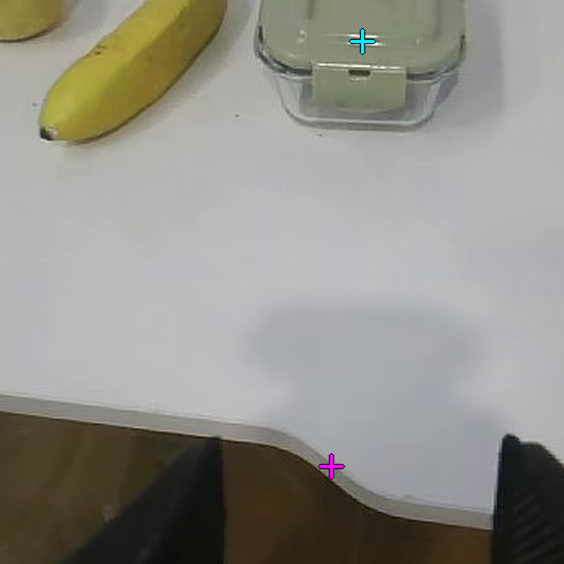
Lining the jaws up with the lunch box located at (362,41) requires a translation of 9 mm right and 39 mm up.
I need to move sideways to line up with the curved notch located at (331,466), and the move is 8 mm left.
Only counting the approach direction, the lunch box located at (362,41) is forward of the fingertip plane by 314 mm.
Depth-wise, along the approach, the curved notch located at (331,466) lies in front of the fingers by 182 mm.
